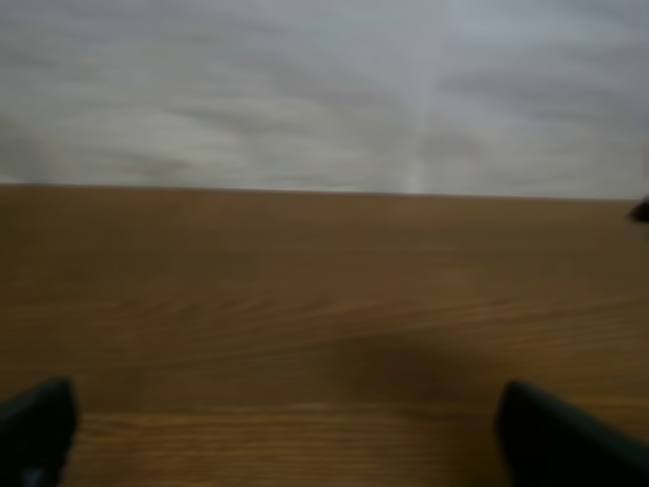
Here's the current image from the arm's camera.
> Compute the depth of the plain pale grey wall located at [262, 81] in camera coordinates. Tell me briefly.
56.8 centimeters or so.
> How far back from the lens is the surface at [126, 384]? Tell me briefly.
Close to 30.5 centimeters.
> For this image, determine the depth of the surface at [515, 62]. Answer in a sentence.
I'd estimate 61.2 centimeters.
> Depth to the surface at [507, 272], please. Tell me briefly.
Maybe 51.2 centimeters.
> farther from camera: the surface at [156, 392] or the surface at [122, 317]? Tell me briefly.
Probably the surface at [122, 317].
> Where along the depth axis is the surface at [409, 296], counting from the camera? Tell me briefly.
Maybe 44.8 centimeters.
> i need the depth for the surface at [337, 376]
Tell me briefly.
Roughly 34.0 centimeters from the viewpoint.
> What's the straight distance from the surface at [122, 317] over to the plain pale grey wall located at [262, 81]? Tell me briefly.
About 35.4 centimeters, straight-line.
